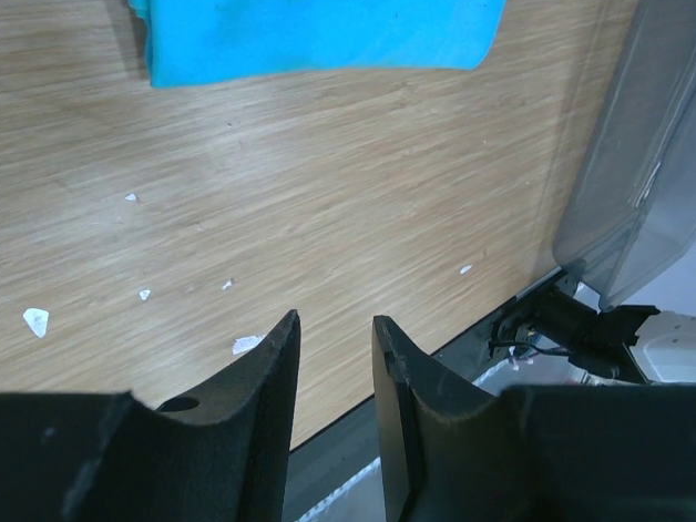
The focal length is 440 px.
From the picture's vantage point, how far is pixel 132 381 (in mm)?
244

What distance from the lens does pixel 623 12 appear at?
1.293ft

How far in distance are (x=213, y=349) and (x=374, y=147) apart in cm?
16.3

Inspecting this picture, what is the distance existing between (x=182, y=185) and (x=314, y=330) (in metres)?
0.154

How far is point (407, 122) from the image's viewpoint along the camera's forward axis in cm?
28.7

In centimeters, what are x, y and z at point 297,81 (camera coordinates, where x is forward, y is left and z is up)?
(22.4, 2.6, 9.3)

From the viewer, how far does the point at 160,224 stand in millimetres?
213

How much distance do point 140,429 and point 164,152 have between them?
18.7cm

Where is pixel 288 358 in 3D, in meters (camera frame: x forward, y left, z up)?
(0.107, 0.015, -0.024)

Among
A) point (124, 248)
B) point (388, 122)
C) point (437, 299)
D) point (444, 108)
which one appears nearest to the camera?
point (124, 248)

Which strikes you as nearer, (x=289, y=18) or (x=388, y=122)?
(x=289, y=18)

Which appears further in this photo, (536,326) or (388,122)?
(536,326)

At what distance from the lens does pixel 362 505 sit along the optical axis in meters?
0.525

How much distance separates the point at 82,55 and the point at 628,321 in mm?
549

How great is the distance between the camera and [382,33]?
21.7 centimetres

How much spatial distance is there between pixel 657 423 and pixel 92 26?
20.3 centimetres

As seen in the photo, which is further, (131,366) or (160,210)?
(131,366)

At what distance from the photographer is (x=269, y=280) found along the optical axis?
0.902 ft

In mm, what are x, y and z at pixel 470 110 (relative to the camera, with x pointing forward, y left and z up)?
(322, -91, 112)

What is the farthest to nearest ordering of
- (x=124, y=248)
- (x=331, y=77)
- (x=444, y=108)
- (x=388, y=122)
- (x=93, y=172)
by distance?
(x=444, y=108)
(x=388, y=122)
(x=331, y=77)
(x=124, y=248)
(x=93, y=172)

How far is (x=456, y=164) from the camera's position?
34.2 cm

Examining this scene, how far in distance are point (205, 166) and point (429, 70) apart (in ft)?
0.518

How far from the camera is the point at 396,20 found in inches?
8.52
